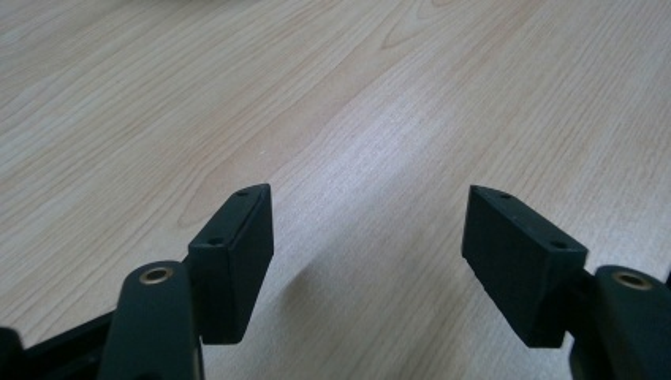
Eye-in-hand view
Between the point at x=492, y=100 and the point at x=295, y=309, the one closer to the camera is the point at x=295, y=309.
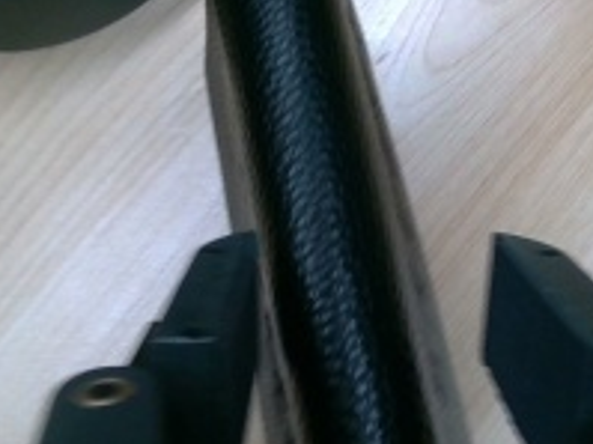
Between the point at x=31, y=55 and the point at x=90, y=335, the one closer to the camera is the point at x=90, y=335.
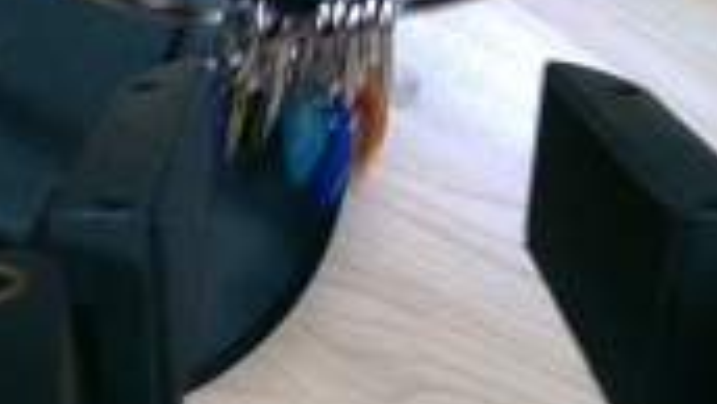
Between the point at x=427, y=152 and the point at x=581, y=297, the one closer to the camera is the point at x=581, y=297.
